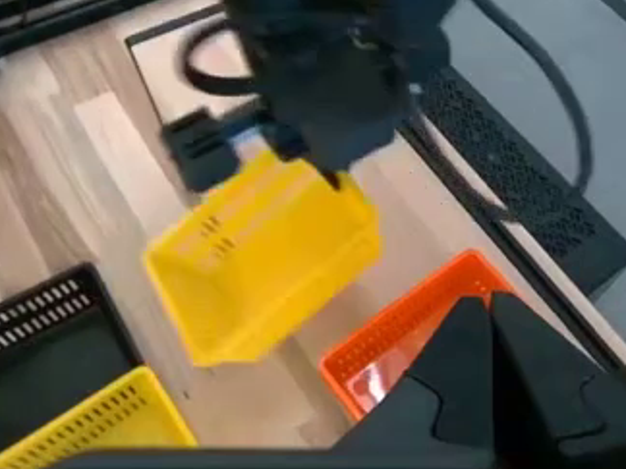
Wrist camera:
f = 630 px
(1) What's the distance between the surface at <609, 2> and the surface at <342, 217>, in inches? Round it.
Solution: ~79 inches
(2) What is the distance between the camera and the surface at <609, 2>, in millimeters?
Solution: ~2004 millimeters
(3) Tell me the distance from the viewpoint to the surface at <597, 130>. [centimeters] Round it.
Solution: ~173 centimeters
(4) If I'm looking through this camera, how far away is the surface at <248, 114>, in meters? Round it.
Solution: ~0.38 meters
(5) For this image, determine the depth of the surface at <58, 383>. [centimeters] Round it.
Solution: ~57 centimeters
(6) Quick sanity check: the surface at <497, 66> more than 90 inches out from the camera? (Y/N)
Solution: N
